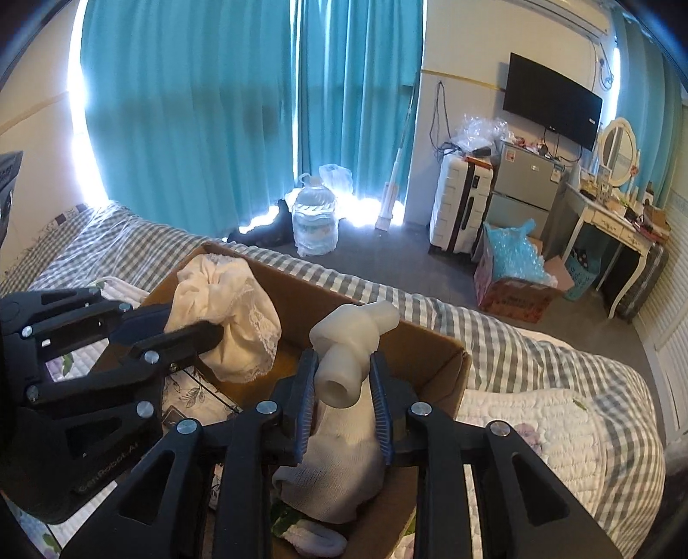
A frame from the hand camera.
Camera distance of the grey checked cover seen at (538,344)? 0.29 metres
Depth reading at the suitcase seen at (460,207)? 1.33 metres
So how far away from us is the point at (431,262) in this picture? 1.55 metres
